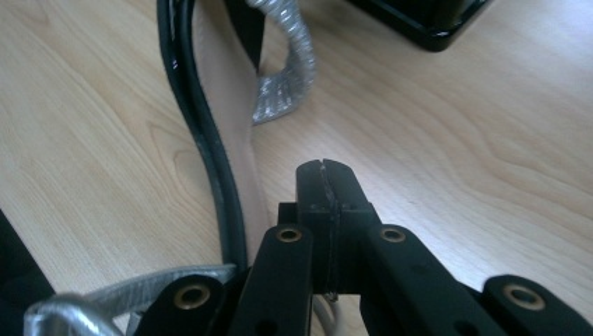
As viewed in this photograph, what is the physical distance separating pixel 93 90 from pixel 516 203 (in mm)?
278

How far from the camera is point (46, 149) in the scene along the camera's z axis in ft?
0.656

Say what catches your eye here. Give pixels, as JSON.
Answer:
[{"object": "beige insole", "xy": [224, 90]}]

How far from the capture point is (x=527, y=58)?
7.62 inches

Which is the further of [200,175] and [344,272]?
[200,175]

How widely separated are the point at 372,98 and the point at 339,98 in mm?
21

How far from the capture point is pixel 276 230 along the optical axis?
74 millimetres

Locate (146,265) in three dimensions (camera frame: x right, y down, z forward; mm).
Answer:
(-84, 55, 170)

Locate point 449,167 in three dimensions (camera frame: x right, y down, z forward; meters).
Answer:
(0.088, 0.000, 0.174)

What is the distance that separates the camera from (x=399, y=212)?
16.8 cm

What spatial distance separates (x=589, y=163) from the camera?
0.554ft

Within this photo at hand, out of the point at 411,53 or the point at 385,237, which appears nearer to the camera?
the point at 385,237

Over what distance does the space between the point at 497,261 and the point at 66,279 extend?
23.5cm

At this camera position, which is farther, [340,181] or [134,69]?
[134,69]

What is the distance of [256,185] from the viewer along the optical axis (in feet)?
0.586

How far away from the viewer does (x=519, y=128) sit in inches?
7.03

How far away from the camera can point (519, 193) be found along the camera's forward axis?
0.166 m

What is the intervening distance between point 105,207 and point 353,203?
6.51 inches
